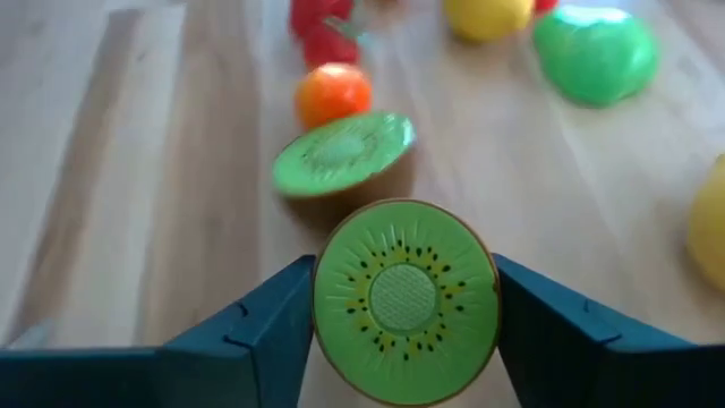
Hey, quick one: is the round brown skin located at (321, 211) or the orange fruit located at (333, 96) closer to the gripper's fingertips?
the round brown skin
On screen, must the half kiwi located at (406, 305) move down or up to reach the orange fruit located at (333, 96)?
up
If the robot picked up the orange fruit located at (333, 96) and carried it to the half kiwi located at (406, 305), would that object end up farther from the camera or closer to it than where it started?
closer
